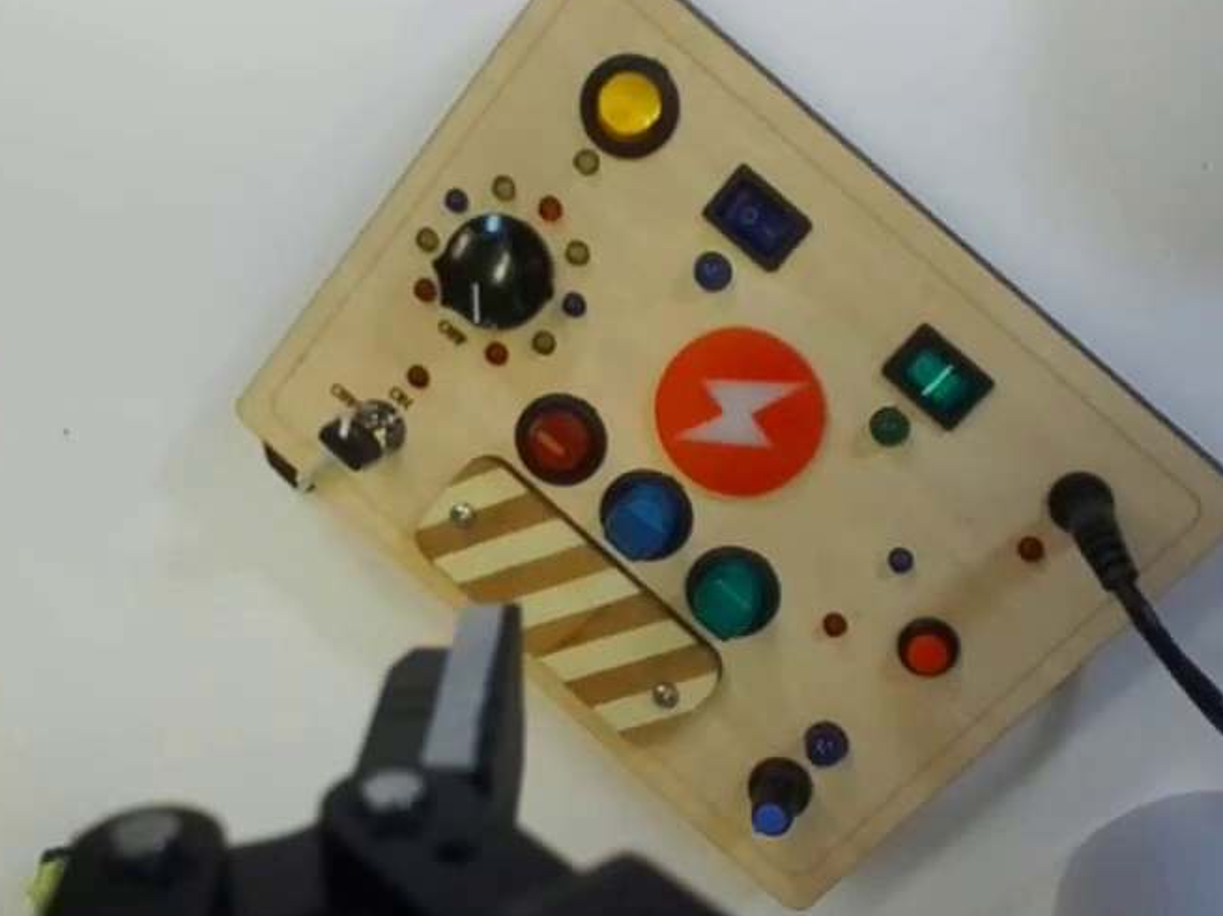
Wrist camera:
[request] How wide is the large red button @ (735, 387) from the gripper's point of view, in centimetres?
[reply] Roughly 3.9 cm.
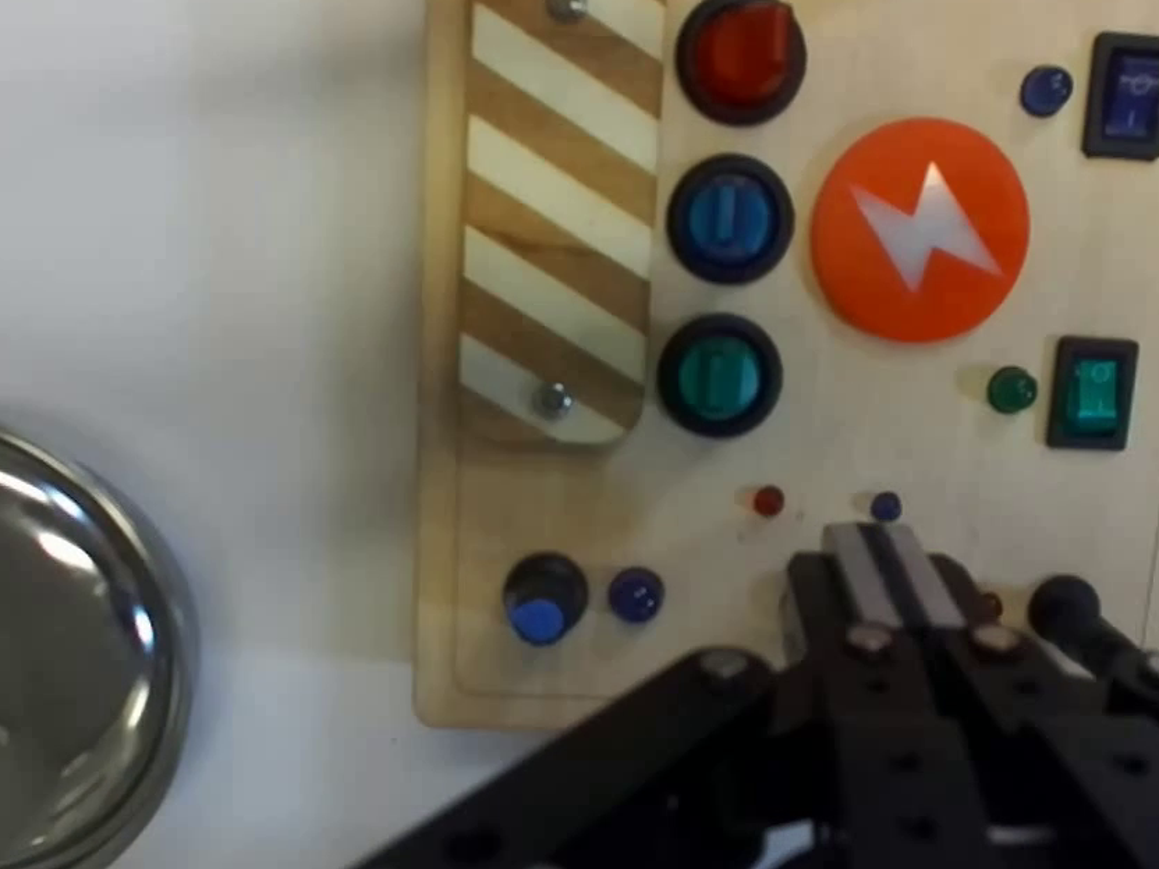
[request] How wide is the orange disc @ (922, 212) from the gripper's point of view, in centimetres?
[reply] Roughly 3.9 cm.
